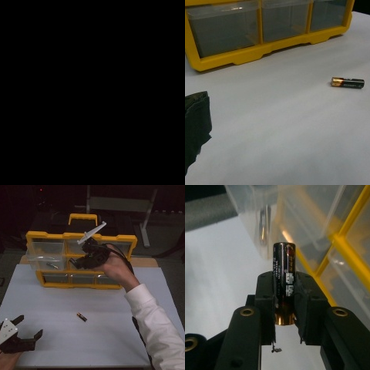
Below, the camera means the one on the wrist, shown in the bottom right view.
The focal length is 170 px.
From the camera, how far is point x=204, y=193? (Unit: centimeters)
roughly 115.2 centimeters
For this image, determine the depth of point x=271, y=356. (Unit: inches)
roughly 12.7 inches
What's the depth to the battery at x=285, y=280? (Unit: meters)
roughly 0.088 meters
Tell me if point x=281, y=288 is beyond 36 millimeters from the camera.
yes
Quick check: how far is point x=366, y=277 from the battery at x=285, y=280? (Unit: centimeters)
roughly 11.2 centimeters
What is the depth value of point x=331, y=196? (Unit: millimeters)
roughly 137 millimeters
